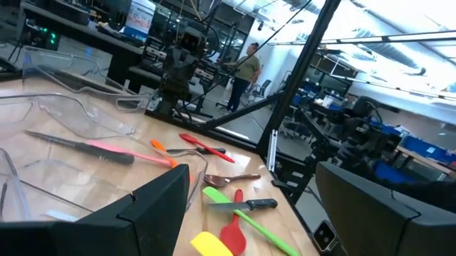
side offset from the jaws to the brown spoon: left: 0.037 m
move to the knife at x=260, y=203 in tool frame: right: 0.051 m, down: 0.243 m, forward: 0.291 m
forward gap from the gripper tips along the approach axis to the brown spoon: 0.332 m
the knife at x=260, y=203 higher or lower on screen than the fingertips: lower
